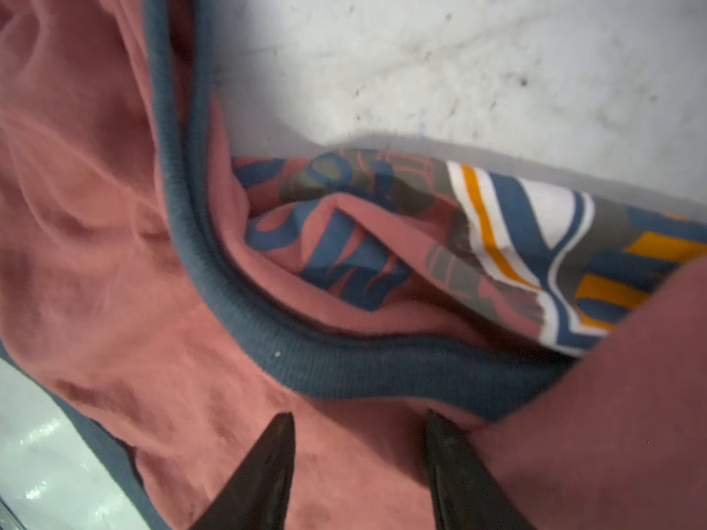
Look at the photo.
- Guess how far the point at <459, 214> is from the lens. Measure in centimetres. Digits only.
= 7.9
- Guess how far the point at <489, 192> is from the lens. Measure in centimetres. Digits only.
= 7.4
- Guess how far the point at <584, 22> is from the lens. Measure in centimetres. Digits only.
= 7.0
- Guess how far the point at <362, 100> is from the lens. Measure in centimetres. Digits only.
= 9.0
